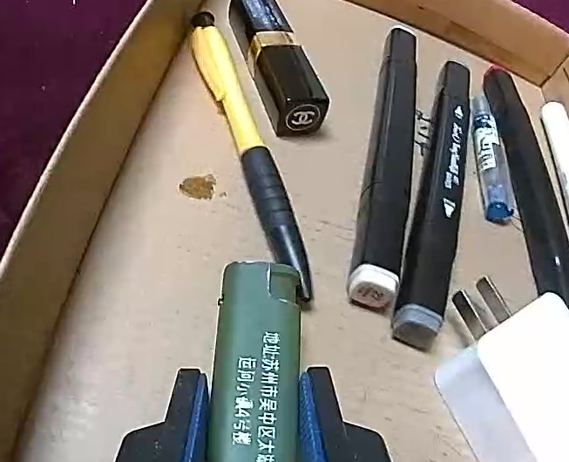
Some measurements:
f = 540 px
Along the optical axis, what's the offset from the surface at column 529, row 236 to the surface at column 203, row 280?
-4.5 cm
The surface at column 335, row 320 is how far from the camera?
15.0 cm
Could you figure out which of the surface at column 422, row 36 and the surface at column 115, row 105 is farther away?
the surface at column 422, row 36
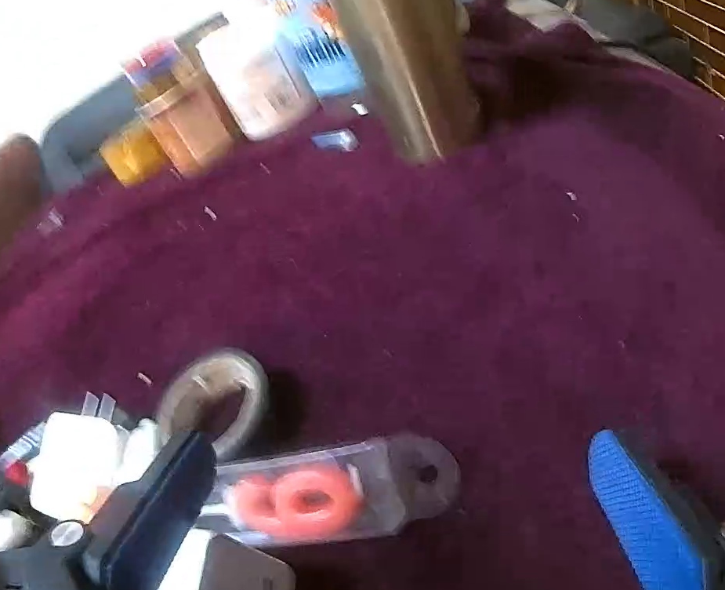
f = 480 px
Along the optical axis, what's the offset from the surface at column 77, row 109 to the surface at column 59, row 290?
-101.2 cm
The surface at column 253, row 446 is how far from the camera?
17.5 cm
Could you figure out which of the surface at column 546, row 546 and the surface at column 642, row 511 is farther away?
the surface at column 546, row 546
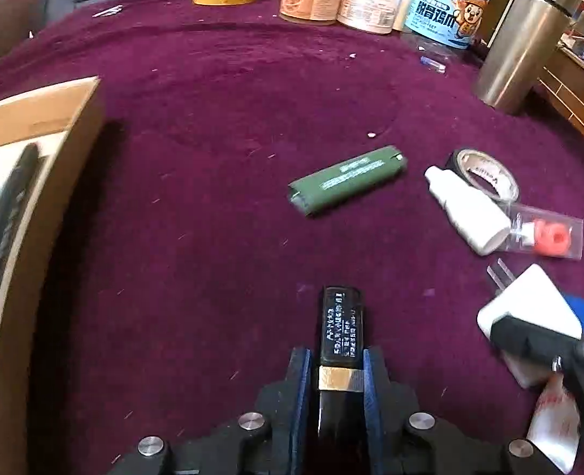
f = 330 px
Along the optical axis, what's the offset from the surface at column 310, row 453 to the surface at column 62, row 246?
4.0 cm
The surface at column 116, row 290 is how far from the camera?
13.2 cm
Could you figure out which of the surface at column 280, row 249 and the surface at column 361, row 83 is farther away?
the surface at column 361, row 83
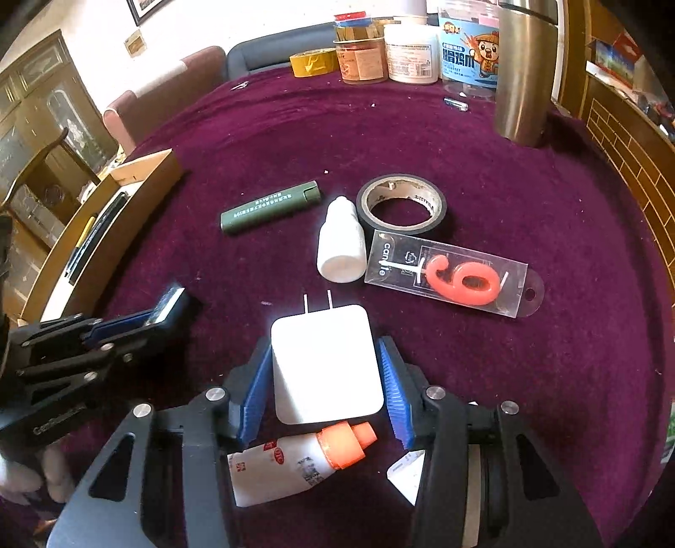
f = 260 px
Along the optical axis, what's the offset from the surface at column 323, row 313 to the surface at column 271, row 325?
3.0 cm
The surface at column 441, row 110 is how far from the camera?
24.7 cm
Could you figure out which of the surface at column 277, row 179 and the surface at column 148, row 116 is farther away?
the surface at column 148, row 116
